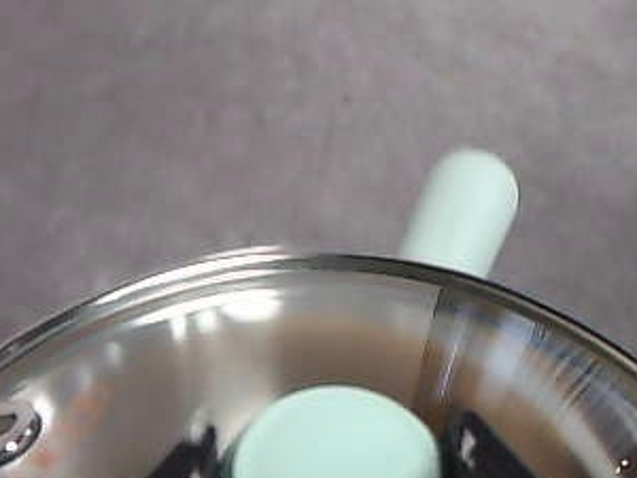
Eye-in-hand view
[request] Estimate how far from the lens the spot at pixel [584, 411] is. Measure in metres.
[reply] 0.174 metres, roughly.
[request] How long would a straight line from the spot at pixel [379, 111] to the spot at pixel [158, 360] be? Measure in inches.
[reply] Looks like 14.7 inches.
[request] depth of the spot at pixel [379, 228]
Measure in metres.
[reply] Estimated at 0.472 metres.
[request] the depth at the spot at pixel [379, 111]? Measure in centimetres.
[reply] Roughly 53.9 centimetres.
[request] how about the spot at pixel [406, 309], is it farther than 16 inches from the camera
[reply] Nope
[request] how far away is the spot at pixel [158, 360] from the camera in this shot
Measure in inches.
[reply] Looks like 7.2 inches.
